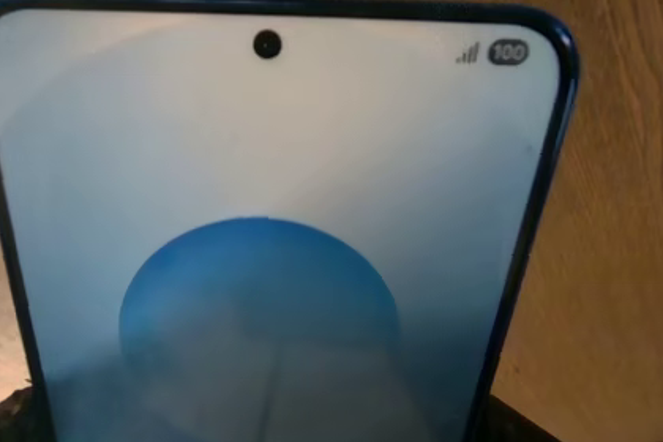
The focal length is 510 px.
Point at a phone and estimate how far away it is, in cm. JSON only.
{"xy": [269, 190], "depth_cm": 6.8}
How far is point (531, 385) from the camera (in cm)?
33.7
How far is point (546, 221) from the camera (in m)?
0.230
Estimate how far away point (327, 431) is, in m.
0.087
